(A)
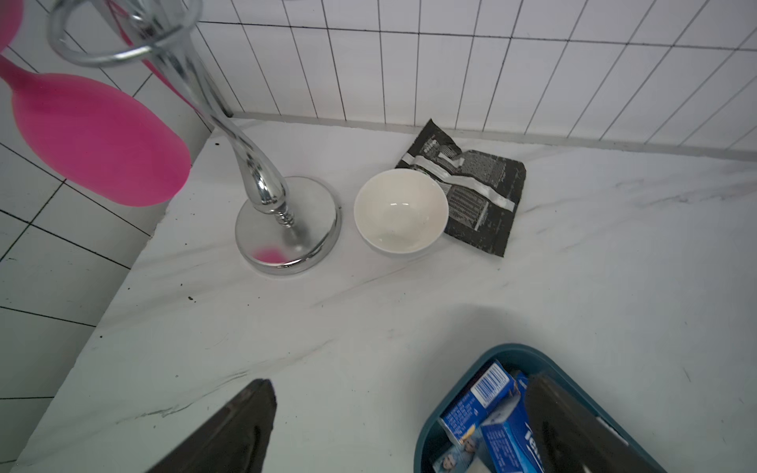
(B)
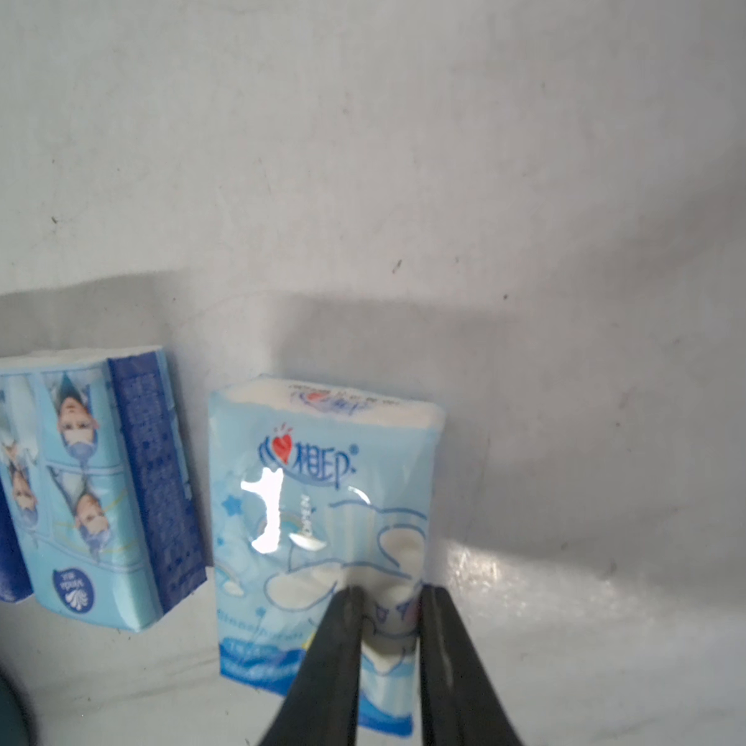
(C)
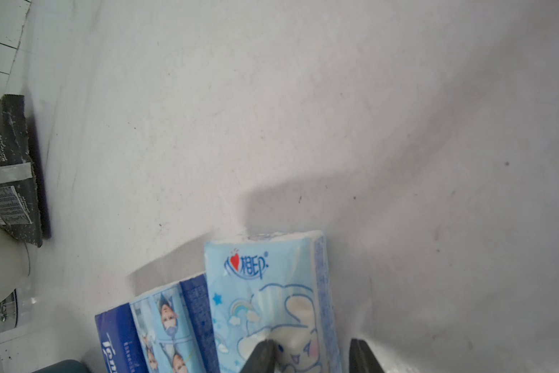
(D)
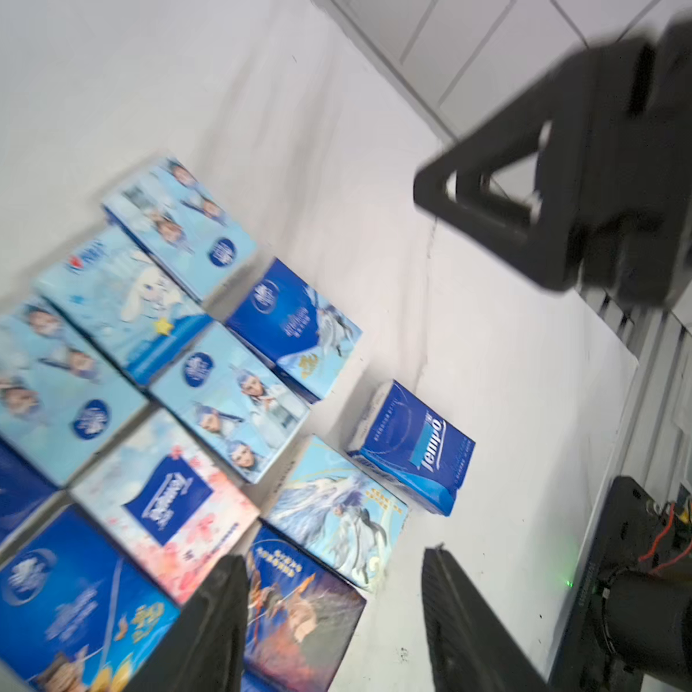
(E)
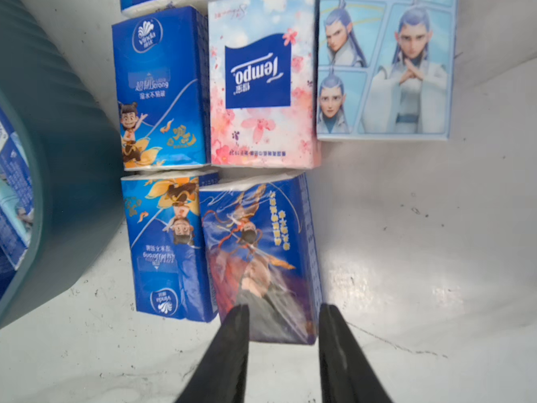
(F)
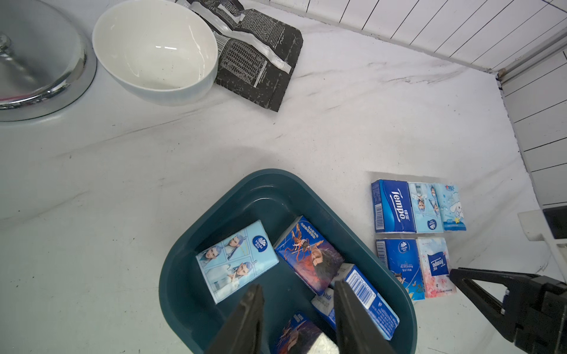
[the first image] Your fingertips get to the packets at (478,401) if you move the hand 3 inches to the right, 6 inches down and 4 inches forward.
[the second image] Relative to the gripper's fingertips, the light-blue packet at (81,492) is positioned 3 inches to the left, 0 inches up and 1 inch forward.
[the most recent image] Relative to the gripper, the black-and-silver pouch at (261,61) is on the left.
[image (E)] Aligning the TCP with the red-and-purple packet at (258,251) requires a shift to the left.
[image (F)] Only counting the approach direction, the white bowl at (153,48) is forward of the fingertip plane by 9 inches.
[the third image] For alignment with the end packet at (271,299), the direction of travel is left.
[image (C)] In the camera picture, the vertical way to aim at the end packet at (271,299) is up.
